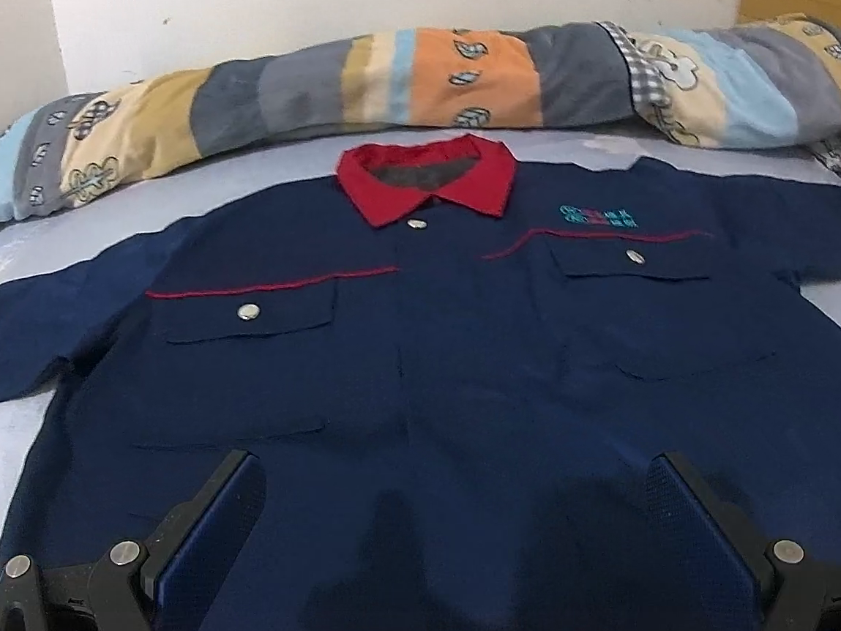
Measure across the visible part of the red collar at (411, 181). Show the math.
Actual span ~ 16.5 cm
Edges: (343, 188), (513, 172)
Span in the image = sqrt((513 - 343)**2 + (188 - 172)**2) = 171 px
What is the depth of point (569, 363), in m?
0.236
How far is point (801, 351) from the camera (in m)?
0.231
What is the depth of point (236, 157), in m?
0.558
